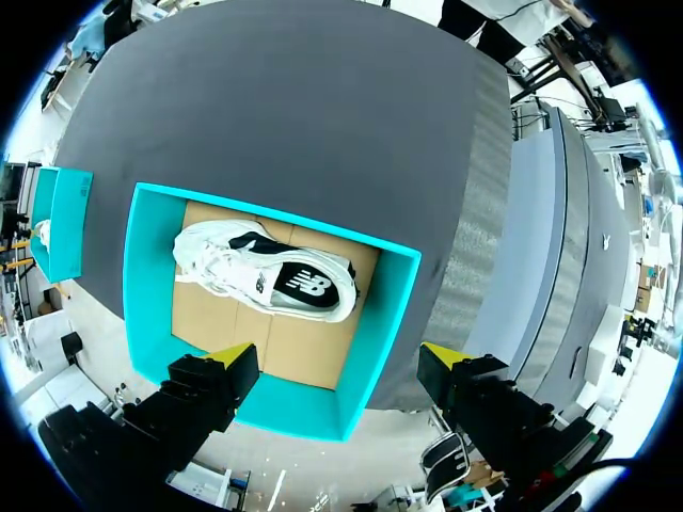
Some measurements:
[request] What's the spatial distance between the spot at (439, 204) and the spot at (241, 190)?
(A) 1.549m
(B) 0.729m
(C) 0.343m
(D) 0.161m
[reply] C
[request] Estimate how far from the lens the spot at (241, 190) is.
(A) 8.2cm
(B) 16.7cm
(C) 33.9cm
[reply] C
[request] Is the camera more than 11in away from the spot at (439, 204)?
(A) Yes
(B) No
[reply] A
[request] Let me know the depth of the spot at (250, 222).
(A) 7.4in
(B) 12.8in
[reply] B
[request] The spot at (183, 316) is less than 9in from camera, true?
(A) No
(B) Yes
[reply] A
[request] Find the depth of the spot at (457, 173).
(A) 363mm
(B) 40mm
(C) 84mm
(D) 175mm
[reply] A
